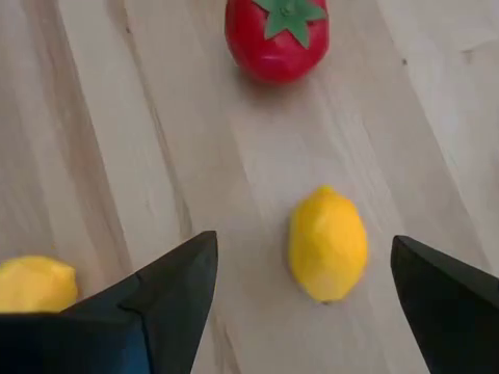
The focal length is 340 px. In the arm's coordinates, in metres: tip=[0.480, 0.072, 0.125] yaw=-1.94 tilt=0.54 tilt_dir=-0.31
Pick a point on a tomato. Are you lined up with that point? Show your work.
Tomato: pixel (277, 37)
Spot straight below the gripper: (300, 246)
Offset right in the image ≈ -0.013 m
Offset up in the image ≈ 0.118 m
Image right, in the arm's axes = (cos(yaw), sin(yaw)) = (cos(-1.94), sin(-1.94)) = (-0.361, -0.933)
Image up, in the arm's axes = (-sin(yaw), cos(yaw)) = (0.933, -0.361)
Move = offset right × image right + offset up × image up = -0.013 × (-0.361, -0.933) + 0.118 × (0.933, -0.361) = (0.115, -0.030) m
New position = tip + move = (0.480, 0.072) + (0.115, -0.030) = (0.595, 0.042) m
Length of the move = √(0.115² + (-0.030)²) = 0.119 m
Lined up (within 0.02 m)? 0.119 ≥ 0.02, so no
